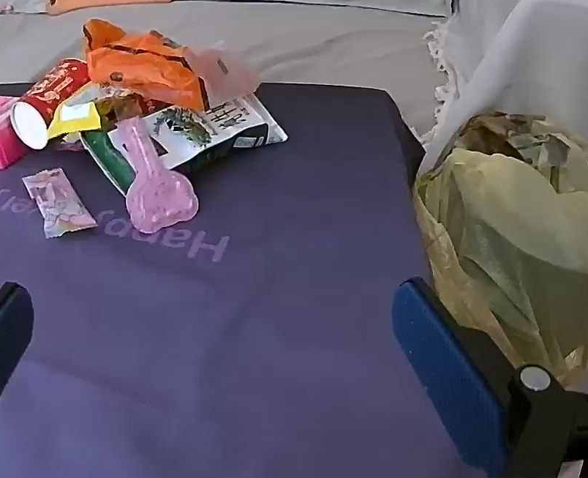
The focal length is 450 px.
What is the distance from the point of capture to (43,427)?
0.598ft

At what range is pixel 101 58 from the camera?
326mm

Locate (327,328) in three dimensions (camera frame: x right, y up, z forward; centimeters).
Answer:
(1.9, -4.9, 24.5)

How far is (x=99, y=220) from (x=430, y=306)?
275mm

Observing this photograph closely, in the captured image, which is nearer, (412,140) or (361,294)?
(361,294)

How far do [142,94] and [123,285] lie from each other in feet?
0.542

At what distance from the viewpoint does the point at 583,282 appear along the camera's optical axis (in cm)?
29.4

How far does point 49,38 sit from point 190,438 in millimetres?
933

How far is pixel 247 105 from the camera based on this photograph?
1.281 feet

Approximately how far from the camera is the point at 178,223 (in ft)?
1.021

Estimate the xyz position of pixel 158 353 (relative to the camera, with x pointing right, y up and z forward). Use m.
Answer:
(-0.069, -0.062, 0.227)

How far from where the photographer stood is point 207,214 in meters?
0.320

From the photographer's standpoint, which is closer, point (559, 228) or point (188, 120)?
point (559, 228)

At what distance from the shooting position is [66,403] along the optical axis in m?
0.195

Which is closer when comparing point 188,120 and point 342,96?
point 188,120

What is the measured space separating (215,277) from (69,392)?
11.2 cm

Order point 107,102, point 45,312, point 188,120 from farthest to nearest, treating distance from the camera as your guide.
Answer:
point 188,120, point 107,102, point 45,312

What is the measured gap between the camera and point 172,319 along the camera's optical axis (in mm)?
245

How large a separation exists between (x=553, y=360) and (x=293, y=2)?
0.925 m

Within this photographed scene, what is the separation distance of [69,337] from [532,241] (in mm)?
314

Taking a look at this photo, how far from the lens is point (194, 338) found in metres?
0.235

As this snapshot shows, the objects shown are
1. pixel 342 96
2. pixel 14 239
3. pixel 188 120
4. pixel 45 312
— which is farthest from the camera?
pixel 342 96

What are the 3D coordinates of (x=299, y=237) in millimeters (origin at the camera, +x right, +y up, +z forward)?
(4, 1, 303)
